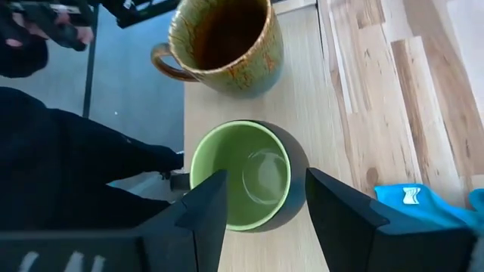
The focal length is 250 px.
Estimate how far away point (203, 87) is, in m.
0.35
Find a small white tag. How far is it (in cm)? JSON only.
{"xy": [411, 200], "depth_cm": 35.2}
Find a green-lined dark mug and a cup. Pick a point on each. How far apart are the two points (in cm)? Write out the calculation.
Green-lined dark mug: at (247, 147), depth ≈ 25.5 cm
Cup: at (224, 45), depth ≈ 27.6 cm
Offset across the image ≈ 11.7 cm
Depth offset = 27.6 − 25.5 = 2.1 cm
Distance = √(offset across the image² + depth offset²) = √(11.7² + 2.1²) = 11.9 cm
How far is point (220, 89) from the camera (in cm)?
24.6
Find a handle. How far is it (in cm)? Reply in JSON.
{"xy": [160, 51], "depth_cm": 25.4}
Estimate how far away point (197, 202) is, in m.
0.07
